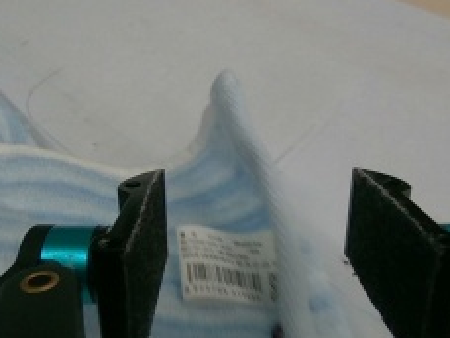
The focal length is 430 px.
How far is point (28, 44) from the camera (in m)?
0.27
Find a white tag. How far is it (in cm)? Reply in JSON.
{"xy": [226, 260], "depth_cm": 16.2}
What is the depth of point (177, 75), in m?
0.25
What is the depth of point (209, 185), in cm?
19.1
